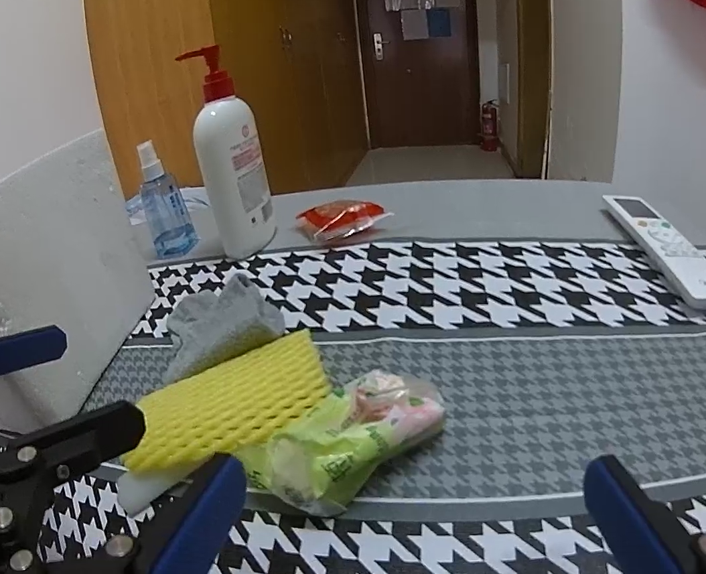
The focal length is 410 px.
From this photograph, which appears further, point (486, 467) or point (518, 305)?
point (518, 305)

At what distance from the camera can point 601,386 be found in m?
0.18

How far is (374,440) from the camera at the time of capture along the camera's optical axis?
146 mm

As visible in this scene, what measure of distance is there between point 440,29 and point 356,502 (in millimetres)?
3826

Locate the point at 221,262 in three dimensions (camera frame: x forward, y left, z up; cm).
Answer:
(38.1, 12.7, 2.5)

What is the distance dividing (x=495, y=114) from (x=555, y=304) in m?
3.53

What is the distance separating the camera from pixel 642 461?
138mm

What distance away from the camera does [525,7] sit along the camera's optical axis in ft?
6.40

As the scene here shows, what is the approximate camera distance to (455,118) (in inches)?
137.21

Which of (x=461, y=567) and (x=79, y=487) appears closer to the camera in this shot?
(x=461, y=567)

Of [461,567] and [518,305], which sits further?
[518,305]

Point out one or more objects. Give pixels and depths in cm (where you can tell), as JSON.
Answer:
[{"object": "white pump bottle", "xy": [233, 179], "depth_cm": 33.8}, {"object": "yellow foam net sleeve", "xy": [226, 403]}, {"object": "small blue spray bottle", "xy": [163, 212], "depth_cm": 40.0}, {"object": "white remote", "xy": [668, 249], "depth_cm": 24.9}, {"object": "white foam box", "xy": [32, 279]}, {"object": "grey sock", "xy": [220, 316], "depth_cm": 25.7}]

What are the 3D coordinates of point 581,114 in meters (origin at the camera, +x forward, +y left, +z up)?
(1.287, -0.829, 0.687)

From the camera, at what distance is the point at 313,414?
0.524 ft

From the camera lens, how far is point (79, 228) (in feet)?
0.82

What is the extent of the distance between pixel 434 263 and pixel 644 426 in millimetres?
195

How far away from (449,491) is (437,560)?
0.03 meters

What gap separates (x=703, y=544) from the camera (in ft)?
0.15
